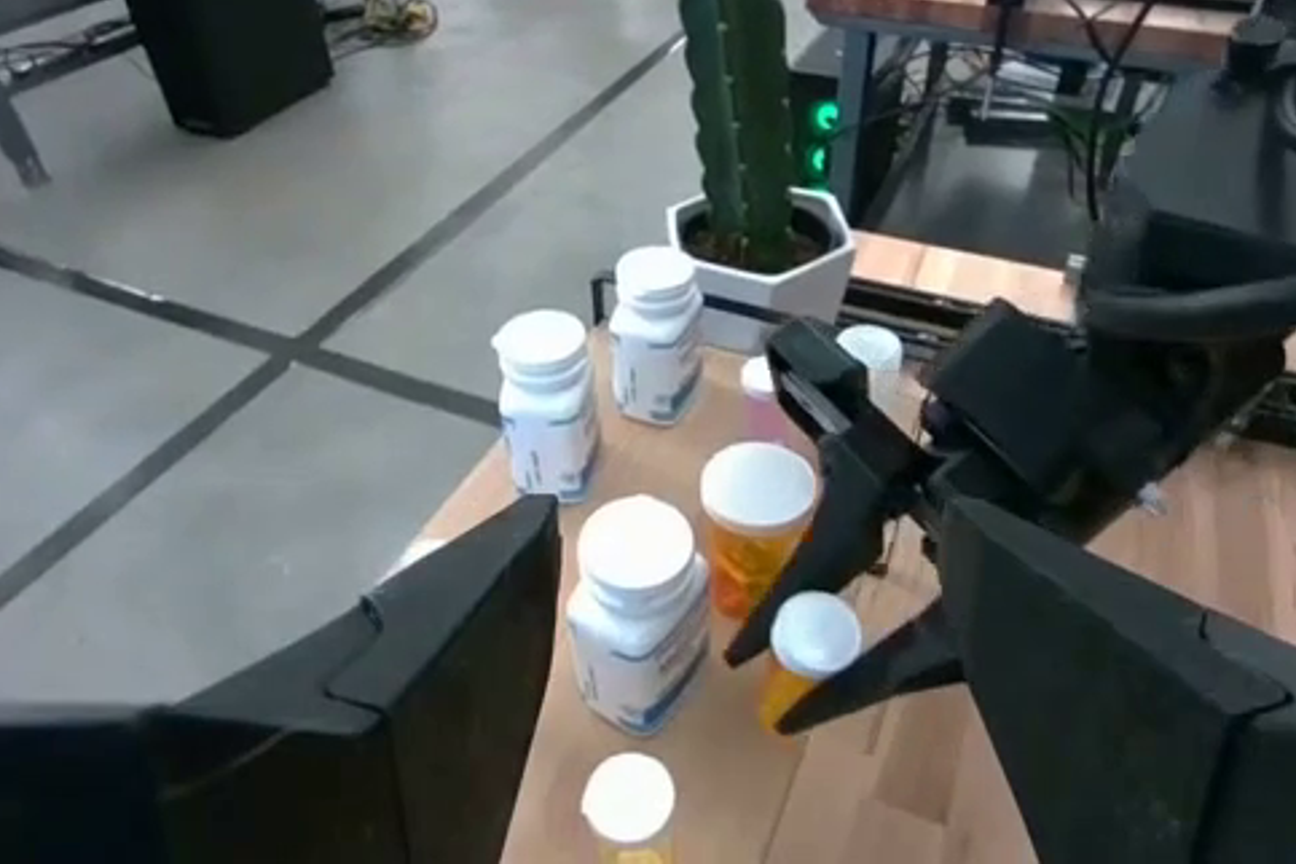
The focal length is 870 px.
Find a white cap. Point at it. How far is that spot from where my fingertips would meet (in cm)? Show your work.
Where the fingertips would meet: pixel (770, 540), depth ≈ 11.0 cm
White cap: pixel (626, 795), depth ≈ 25.3 cm
Ahead = object depth − fingertip depth = 25.3 − 11.0 = 14.3 cm
Right of the fingertips ≈ -2.9 cm
Down from the fingertips ≈ 10.0 cm
Straight-line distance = √(ahead² + right² + down²) = √(14.3² + (-2.9)² + 10.0²) = 17.7 cm
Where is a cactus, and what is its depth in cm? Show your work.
Location: (728, 4)
Edges: (694, 91), (788, 80)
Apparent size = √((788 − 694)² + (91 − 80)²) = 95 px
True size ≈ 6.2 cm
Distance from the camera = focal length × true size ÷ apparent size = 870 × 6.2 ÷ 95 = 56.8 cm
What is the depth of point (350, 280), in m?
2.369
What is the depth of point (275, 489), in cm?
176.9
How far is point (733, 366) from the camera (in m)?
0.499
